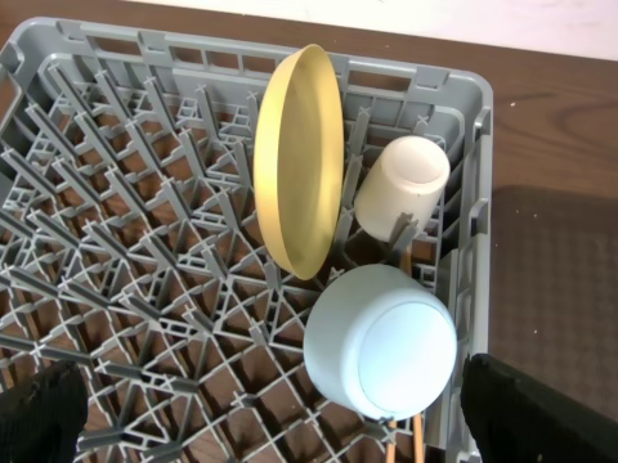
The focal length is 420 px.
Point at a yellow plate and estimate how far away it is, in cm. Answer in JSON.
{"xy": [298, 143], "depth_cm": 37.2}
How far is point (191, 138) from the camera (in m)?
0.429
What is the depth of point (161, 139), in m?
0.490
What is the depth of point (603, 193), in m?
0.441
